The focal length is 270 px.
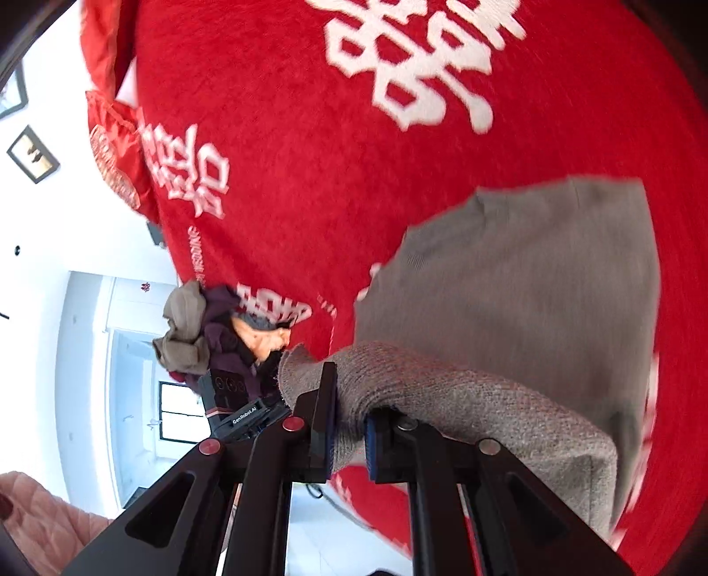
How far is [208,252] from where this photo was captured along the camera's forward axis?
691 mm

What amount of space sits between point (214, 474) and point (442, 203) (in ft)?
1.030

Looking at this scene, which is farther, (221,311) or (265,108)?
(221,311)

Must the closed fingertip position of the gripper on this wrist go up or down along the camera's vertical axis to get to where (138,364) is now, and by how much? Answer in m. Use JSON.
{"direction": "down", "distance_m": 0.980}

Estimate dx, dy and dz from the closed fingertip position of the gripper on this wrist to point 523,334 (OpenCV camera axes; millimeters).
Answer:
(132, -10, 45)

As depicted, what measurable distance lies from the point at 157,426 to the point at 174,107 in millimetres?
4581

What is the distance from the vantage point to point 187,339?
0.903 meters

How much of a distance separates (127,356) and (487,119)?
15.531 ft

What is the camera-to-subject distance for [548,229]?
0.552 feet

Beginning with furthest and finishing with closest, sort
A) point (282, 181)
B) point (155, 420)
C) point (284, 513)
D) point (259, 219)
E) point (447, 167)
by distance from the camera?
point (155, 420), point (259, 219), point (282, 181), point (447, 167), point (284, 513)

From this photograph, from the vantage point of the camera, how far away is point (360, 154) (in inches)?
10.64

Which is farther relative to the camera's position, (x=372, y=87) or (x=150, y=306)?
(x=150, y=306)

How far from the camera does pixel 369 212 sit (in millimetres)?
346

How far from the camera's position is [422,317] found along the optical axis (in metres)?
0.288

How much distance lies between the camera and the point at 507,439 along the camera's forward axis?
7.5cm

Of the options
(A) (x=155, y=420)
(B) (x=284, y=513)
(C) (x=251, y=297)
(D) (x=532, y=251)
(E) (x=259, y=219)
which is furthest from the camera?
(A) (x=155, y=420)

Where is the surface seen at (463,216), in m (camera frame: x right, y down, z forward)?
(0.121, -0.086, 0.258)

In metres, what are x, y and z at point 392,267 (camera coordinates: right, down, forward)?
(0.059, -0.043, 0.367)

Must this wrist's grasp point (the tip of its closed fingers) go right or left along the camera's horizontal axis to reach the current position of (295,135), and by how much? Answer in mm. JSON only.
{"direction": "left", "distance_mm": 65}

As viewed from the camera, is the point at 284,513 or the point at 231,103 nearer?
the point at 284,513

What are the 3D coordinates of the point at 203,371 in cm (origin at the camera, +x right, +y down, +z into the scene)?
(-55.6, 27.6, 90.5)

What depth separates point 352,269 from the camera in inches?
19.23

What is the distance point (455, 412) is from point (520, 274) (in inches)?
6.03

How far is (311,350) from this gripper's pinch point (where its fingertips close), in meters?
0.676

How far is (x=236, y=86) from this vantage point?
0.232 m

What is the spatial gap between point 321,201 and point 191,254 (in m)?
0.608

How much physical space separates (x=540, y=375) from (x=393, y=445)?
0.144 m
